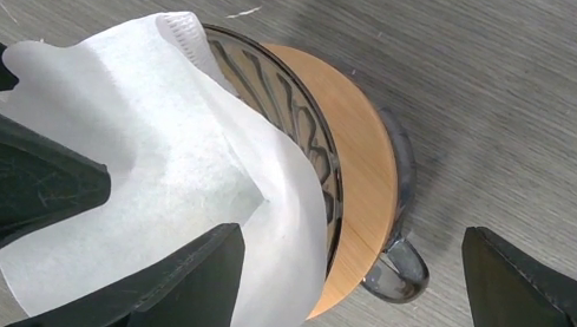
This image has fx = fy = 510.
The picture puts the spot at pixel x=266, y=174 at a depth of 13.4 cm.
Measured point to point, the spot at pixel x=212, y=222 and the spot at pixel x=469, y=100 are 19.3 cm apart.
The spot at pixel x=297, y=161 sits 13.4 cm from the camera.
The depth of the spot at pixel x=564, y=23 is 26.5 cm.
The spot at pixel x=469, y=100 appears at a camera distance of 28.5 cm.
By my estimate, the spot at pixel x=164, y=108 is 14.3 cm from the camera.
